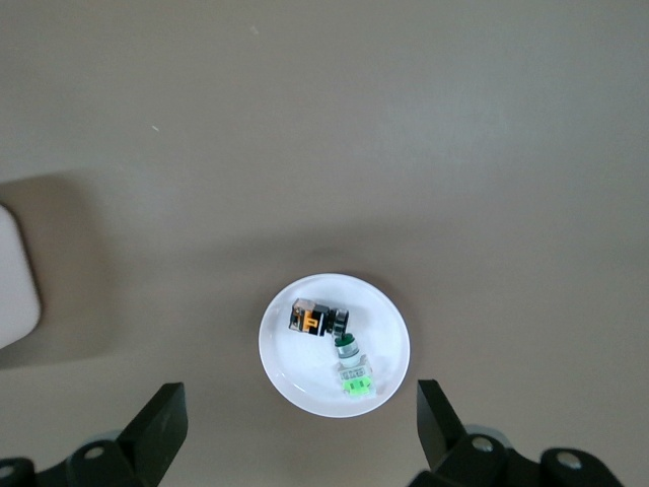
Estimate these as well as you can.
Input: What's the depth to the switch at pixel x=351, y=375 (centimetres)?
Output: 46.5 cm
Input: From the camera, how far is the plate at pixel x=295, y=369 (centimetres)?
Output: 50.1 cm
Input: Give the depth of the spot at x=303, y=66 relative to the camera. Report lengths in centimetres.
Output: 44.5 cm
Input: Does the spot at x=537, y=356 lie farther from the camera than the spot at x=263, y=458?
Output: no
